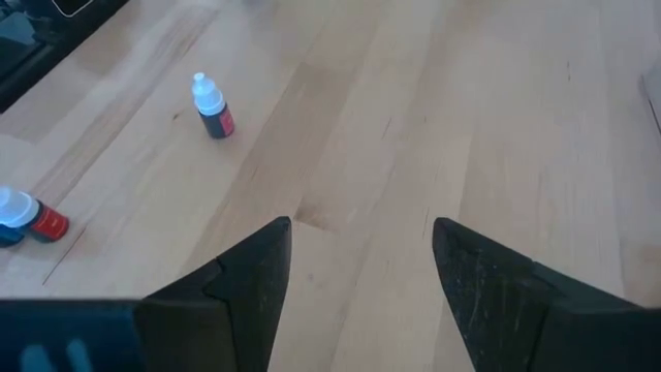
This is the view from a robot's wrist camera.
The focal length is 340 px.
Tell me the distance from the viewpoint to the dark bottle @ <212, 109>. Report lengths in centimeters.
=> Its depth is about 20 cm.
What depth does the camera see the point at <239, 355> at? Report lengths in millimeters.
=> Approximately 64 mm.
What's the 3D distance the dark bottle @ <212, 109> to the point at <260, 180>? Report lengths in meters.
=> Around 0.05 m.
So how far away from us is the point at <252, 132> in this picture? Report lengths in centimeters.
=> It's about 23 cm away.
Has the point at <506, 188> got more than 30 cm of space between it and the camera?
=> no
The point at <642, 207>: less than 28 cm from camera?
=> yes
